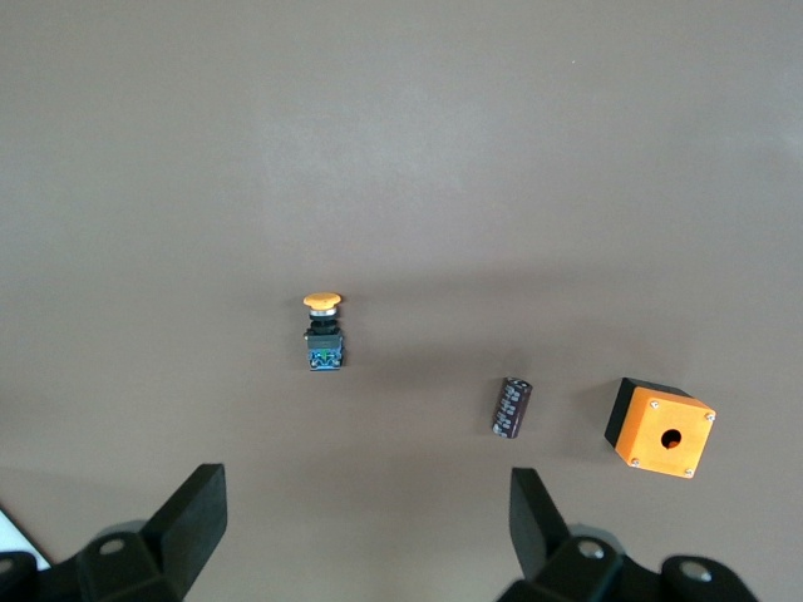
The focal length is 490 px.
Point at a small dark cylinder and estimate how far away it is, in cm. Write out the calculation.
Pixel: (513, 408)
Opposite edges: (501, 437), (519, 379)
Size in the image = sqrt((519 - 501)^2 + (437 - 379)^2) = 61 px
Real size ≈ 6.8 cm
Depth = focal length * real size / size in the image = 490 * 6.8 / 61 = 54.6 cm
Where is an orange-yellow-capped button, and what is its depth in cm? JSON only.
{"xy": [323, 331], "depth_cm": 51.4}
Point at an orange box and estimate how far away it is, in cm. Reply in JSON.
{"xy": [661, 428], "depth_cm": 49.2}
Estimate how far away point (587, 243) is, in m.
0.517
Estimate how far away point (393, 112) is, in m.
0.492
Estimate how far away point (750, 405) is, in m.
0.551
